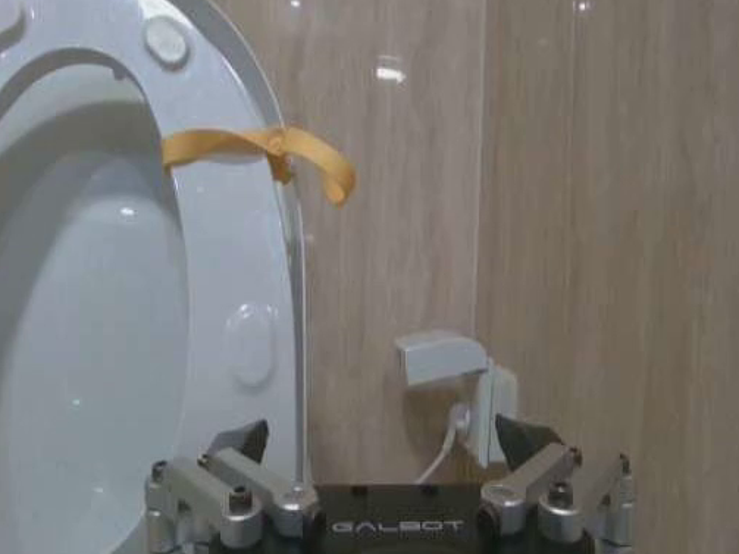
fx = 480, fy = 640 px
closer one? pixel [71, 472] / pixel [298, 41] pixel [71, 472]
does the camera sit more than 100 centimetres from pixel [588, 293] no
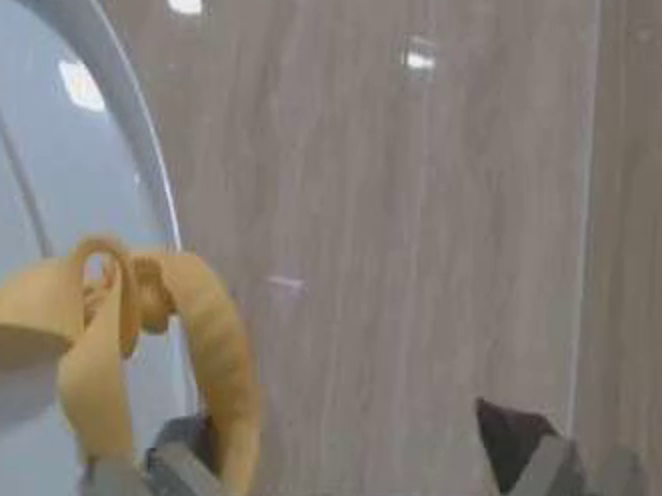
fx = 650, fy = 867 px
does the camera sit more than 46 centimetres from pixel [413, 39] yes
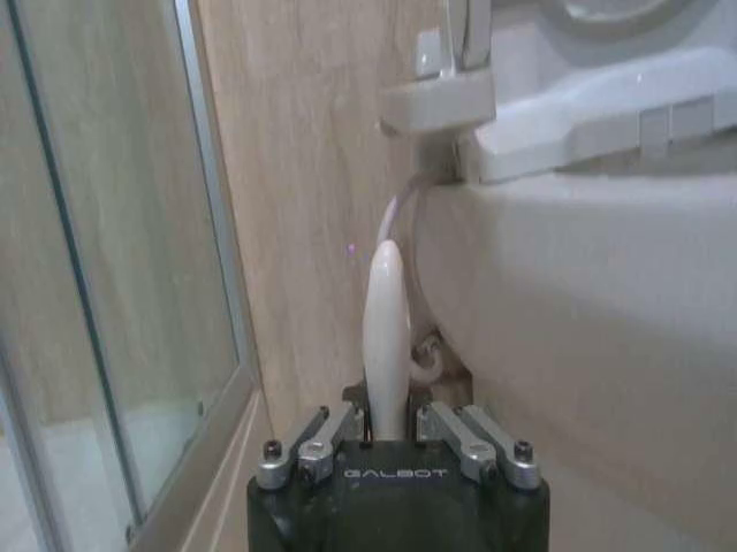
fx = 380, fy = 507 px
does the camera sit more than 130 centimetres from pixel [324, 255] no
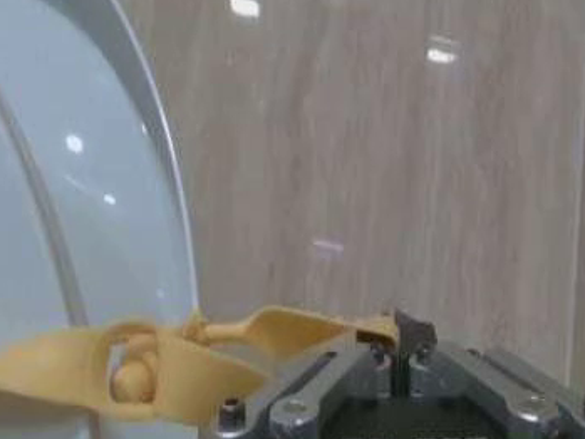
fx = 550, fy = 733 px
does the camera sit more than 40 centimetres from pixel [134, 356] no
